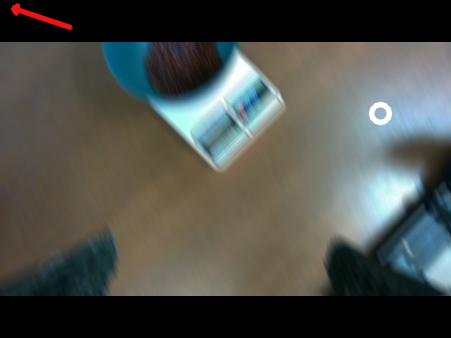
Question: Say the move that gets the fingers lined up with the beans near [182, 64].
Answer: 6.5cm to the left and 6.3cm up, then it's aligned.

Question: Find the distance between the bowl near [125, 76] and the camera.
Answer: The bowl near [125, 76] sits about 29.6cm away.

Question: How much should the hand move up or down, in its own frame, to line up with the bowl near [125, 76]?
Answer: Estimate: 5.1cm up.

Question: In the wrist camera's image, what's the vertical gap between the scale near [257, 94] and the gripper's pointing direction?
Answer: Target offset 2.0cm up.

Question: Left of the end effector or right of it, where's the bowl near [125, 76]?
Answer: Looks like left.

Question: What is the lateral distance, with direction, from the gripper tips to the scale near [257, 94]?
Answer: Roughly 4.8cm to the right.

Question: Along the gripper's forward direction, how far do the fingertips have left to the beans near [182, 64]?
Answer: Close to 30.0cm.

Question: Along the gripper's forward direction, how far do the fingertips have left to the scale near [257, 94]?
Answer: 29.9cm from the fingertips.

